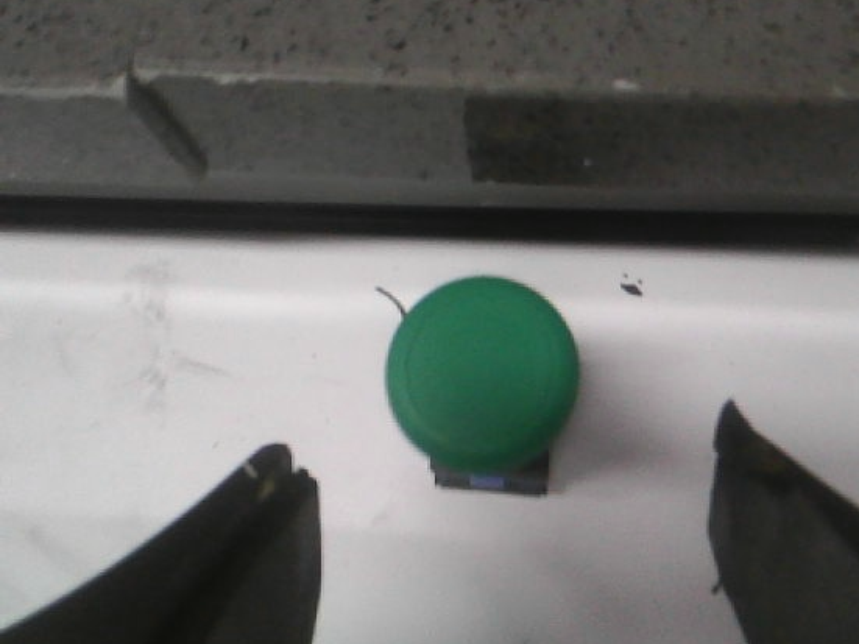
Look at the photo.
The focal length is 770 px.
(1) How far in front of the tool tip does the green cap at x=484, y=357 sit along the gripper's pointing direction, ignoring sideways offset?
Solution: 3.8 cm
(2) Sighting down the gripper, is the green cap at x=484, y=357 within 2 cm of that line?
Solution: Yes
